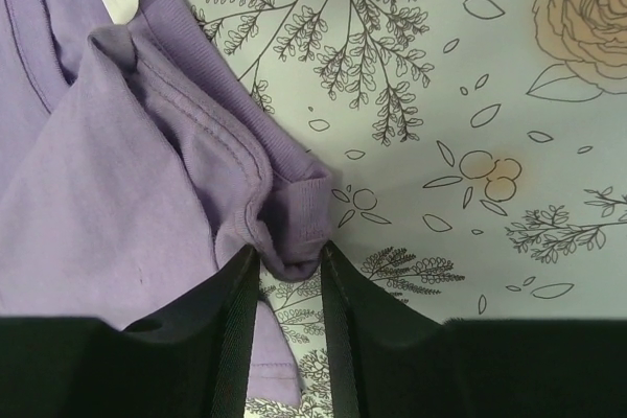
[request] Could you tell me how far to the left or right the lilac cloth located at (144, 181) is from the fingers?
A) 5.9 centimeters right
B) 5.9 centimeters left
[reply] B)
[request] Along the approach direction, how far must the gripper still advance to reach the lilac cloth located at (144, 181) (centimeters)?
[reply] 3.0 centimeters.
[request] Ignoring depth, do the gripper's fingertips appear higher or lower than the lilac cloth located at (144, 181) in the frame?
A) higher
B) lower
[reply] B)
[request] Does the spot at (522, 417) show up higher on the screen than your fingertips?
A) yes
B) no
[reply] B)
